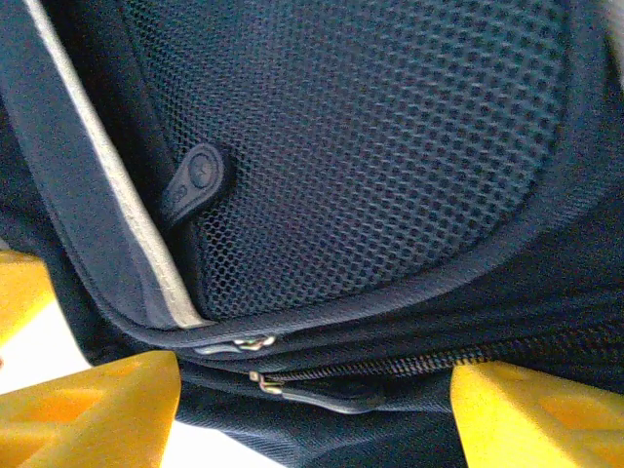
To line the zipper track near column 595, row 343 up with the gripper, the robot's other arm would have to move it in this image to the left.
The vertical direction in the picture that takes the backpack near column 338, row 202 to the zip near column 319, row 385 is down.
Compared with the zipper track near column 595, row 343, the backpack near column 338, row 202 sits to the left in the photo.
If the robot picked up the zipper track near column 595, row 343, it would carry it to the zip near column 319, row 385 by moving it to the left in the frame.
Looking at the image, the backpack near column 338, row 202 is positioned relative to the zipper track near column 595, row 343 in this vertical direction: up.
